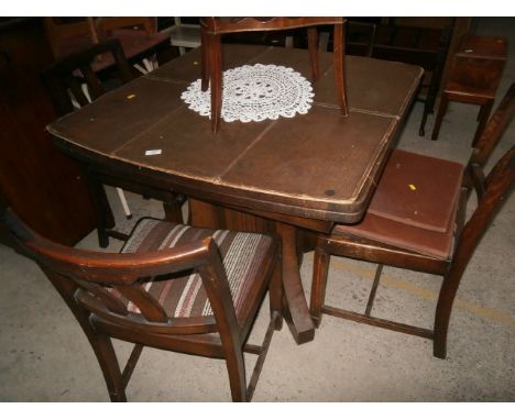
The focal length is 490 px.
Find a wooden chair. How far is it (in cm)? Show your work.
Pixel: (79, 94)
Endpoints: (77, 52), (125, 236)
Size in the image = sqrt((125 - 77)^2 + (236 - 52)^2) = 190 px
Real size ≈ 70.6 cm
Depth = focal length * real size / size in the image = 490 * 70.6 / 190 = 182.1 cm
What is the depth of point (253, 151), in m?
1.306
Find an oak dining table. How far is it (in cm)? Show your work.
Pixel: (252, 153)
Endpoints: (54, 140), (387, 156)
Size in the image = sqrt((387 - 54)^2 + (156 - 140)^2) = 333 px
Real size ≈ 92.3 cm
Depth = focal length * real size / size in the image = 490 * 92.3 / 333 = 135.8 cm
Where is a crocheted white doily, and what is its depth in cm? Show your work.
Pixel: (255, 94)
Endpoints: (182, 98), (311, 90)
Size in the image = sqrt((311 - 182)^2 + (98 - 90)^2) = 129 px
Real size ≈ 41.7 cm
Depth = focal length * real size / size in the image = 490 * 41.7 / 129 = 158.4 cm
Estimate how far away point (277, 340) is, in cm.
173.5
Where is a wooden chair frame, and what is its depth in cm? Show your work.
Pixel: (267, 24)
Endpoints: (203, 57), (343, 45)
Size in the image = sqrt((343 - 203)^2 + (57 - 45)^2) = 141 px
Real size ≈ 38.2 cm
Depth = focal length * real size / size in the image = 490 * 38.2 / 141 = 132.8 cm
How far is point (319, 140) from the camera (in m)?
1.334
